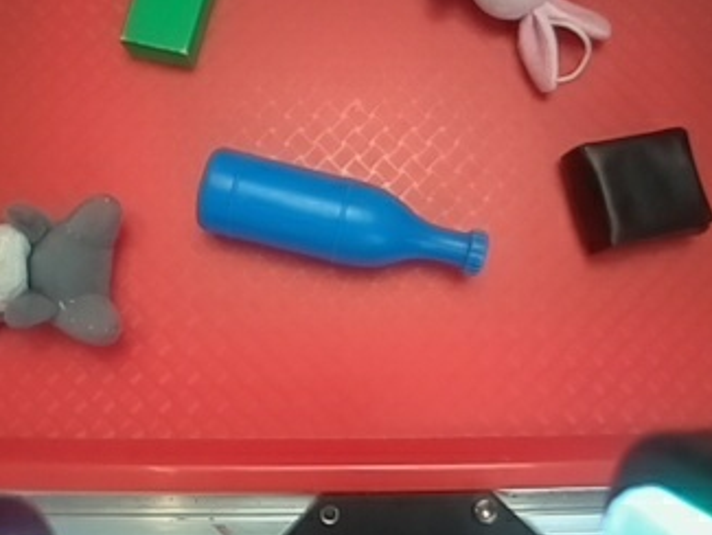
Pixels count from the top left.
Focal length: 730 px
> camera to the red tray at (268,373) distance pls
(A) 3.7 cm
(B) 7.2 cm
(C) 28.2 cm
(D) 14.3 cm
C
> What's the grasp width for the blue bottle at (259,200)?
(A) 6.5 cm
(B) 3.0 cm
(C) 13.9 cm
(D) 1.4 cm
B
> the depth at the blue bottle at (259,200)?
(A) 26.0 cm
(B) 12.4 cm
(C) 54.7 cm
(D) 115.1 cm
A
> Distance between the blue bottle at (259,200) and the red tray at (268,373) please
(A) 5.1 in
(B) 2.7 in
B
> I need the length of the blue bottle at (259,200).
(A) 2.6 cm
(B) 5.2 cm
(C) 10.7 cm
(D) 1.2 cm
C
